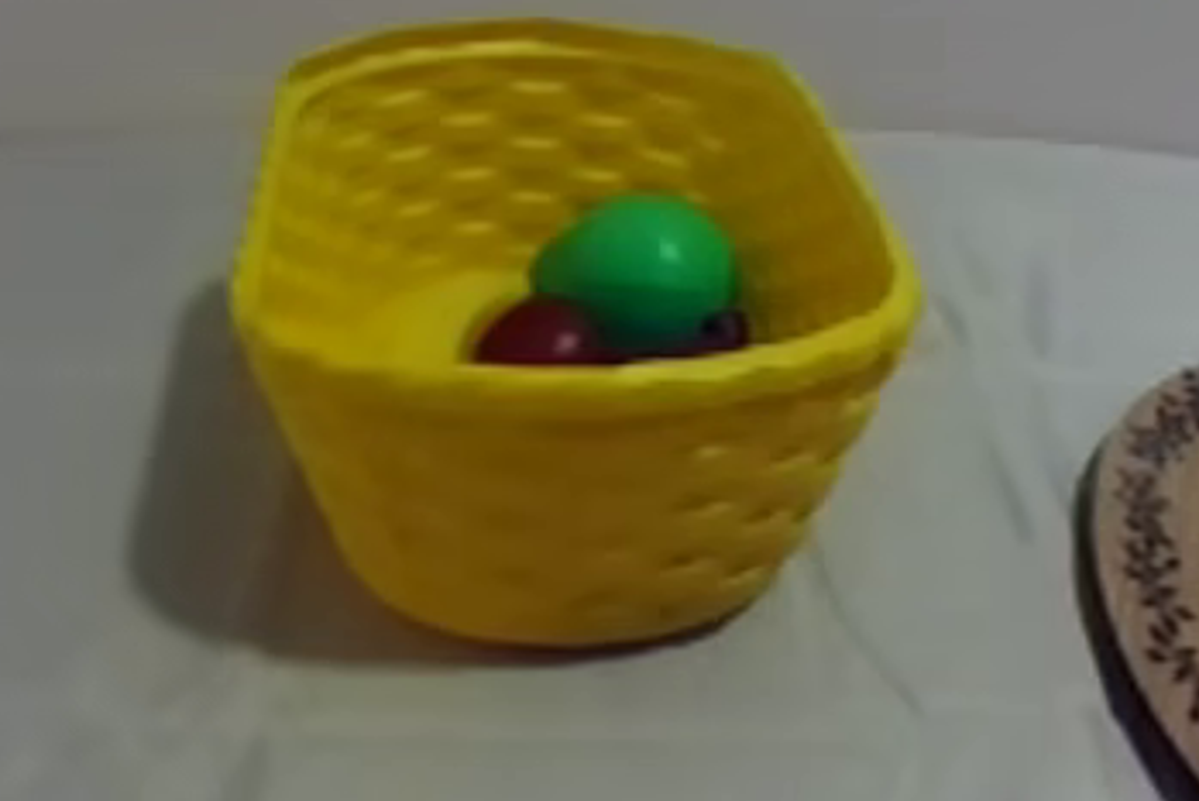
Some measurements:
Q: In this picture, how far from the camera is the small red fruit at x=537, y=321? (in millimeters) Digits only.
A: 419
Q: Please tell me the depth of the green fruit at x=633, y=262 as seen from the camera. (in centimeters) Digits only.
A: 43.6
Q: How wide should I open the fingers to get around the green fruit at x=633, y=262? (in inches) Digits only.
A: 2.1
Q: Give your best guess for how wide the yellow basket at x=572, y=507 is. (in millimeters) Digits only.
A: 163
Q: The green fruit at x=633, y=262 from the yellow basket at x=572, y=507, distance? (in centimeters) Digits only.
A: 14.0
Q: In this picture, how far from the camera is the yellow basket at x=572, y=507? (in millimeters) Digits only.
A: 329
